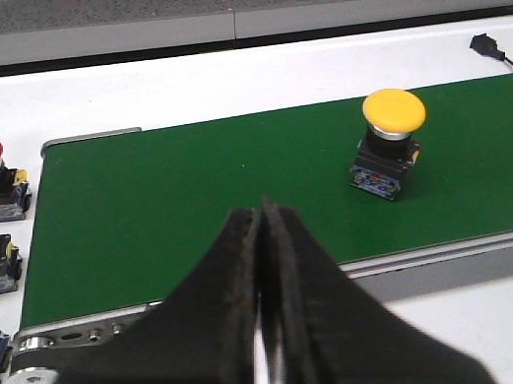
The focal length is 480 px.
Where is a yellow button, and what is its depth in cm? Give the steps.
Location: (396, 110)
Edges: (362, 110), (424, 110)
Size in the image = 424 − 362 = 62 px
Real size ≈ 3.8 cm
Distance from the camera = focal length × real size ÷ size in the image = 480 × 3.8 ÷ 62 = 29.4 cm
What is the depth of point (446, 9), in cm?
60.7
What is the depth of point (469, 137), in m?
0.385
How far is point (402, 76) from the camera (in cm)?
54.5
